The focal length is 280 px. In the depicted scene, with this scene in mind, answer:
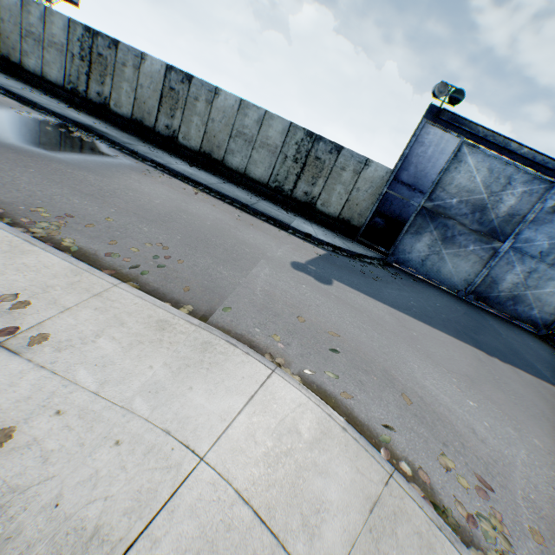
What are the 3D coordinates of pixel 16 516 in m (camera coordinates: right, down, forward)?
(-1.47, 1.34, 1.56)

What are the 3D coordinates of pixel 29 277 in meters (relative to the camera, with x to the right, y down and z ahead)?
(-2.77, 0.00, 3.11)

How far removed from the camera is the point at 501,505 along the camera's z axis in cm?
332

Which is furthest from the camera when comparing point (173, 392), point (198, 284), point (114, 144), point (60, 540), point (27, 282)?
point (114, 144)

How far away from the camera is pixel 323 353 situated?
178 inches

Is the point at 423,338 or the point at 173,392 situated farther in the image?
the point at 423,338

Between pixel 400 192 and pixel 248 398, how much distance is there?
11.8 m

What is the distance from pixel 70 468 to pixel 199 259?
4.07 m

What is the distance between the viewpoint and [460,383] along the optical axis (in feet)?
18.3

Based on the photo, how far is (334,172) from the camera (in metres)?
12.4

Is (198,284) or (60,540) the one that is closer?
(60,540)

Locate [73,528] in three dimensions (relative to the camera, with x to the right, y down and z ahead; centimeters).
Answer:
(-118, 146, 161)

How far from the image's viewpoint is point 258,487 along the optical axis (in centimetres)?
220

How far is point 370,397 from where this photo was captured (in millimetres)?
4047

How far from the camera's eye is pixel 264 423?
272cm

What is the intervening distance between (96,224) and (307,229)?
301 inches

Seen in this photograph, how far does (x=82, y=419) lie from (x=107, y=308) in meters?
1.37

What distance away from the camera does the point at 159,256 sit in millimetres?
5059

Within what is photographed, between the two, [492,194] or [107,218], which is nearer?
[107,218]

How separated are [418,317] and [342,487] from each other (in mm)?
6576

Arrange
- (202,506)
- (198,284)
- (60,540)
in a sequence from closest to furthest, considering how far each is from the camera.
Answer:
(60,540), (202,506), (198,284)

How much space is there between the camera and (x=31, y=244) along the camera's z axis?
11.8 feet

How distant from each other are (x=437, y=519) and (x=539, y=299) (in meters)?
14.3
